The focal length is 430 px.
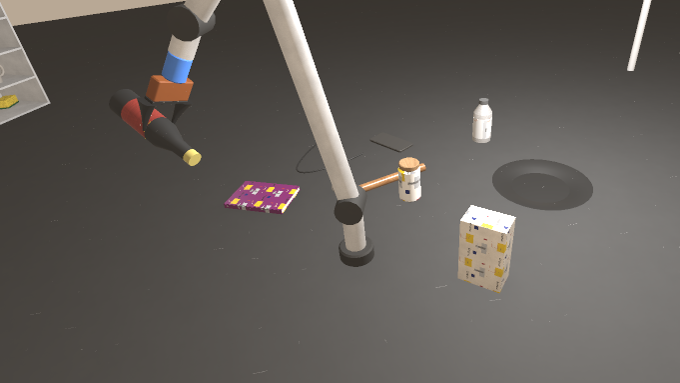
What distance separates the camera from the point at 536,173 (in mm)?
1226

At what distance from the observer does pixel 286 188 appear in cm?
129.7

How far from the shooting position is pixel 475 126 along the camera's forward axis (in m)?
1.406

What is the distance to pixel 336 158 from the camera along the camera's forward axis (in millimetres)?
867

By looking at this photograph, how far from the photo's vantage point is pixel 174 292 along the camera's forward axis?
3.305ft

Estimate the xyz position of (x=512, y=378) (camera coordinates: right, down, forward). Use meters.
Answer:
(0.295, 0.318, 0.725)

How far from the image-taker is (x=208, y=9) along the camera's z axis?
0.789 m

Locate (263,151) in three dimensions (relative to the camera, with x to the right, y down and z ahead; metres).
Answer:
(-0.269, -0.142, 1.549)

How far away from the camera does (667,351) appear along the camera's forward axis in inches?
28.50

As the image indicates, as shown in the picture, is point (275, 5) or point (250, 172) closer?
point (275, 5)

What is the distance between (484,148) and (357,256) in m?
0.665

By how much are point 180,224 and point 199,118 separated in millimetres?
775

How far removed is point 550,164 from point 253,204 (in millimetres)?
877

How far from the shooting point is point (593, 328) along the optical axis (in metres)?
0.782

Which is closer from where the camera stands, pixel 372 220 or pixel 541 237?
pixel 541 237

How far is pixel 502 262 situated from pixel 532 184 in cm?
44.4
